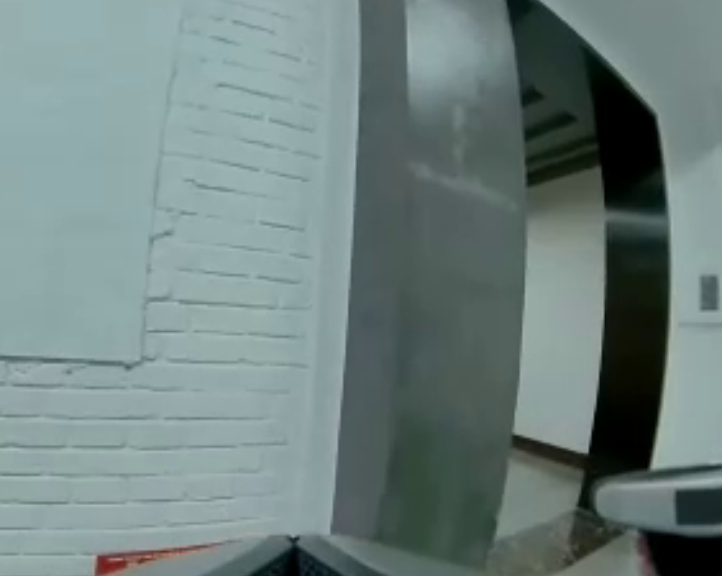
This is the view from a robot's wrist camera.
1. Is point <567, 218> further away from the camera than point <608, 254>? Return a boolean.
true
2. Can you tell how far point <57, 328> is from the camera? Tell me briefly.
Roughly 58.6cm.
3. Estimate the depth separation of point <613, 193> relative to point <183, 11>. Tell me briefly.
Something like 190.0cm.
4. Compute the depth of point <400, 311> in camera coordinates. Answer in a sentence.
The camera is 74.0cm from point <400, 311>.
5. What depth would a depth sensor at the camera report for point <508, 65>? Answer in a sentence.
I'd say 98.2cm.
